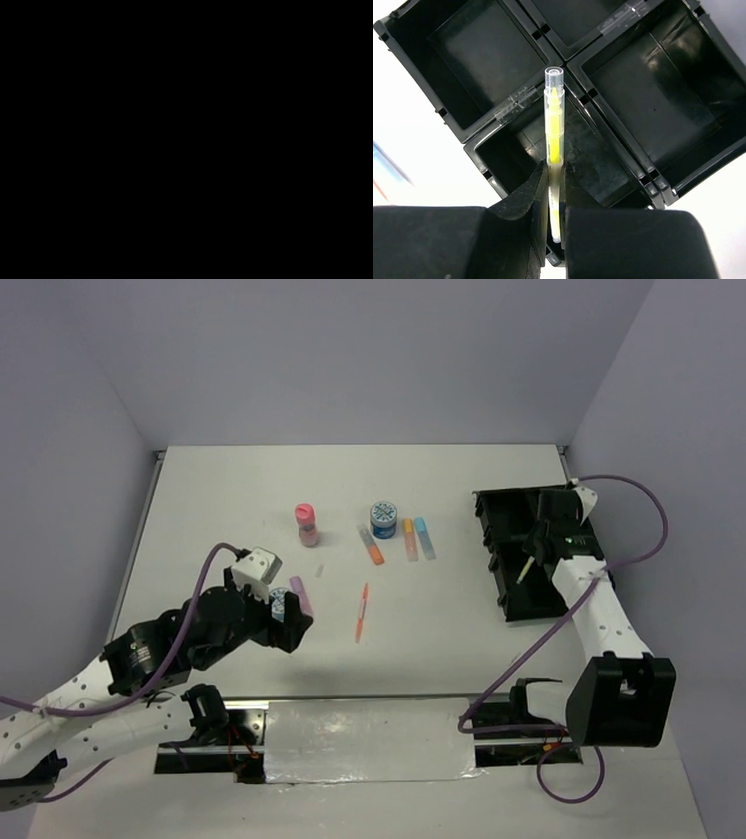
Input: Measure how far the spot at pixel (475,37) and the tray at pixel (574,64) are from each other.
Output: 0.158 m
Input: What's the depth of the spot at pixel (523,98) in this frame?
Output: 0.201 m
Input: Seen from the camera, which is farther off, the spot at pixel (475,37) or the tray at pixel (574,64)?
Output: the spot at pixel (475,37)
Input: So how far away from us is the spot at pixel (691,150) in this picture?
Output: 0.266 m
Input: Estimate the camera's range to the spot at pixel (613,44).
Output: 0.207 m
Input: Please tell me the depth of the spot at pixel (610,130) as seen from the camera.
Output: 0.200 m
Input: Depth to the spot at pixel (603,23), please.
Output: 0.196 m
Input: Could you estimate how far the spot at pixel (410,52) is from the camera?
Output: 0.221 m
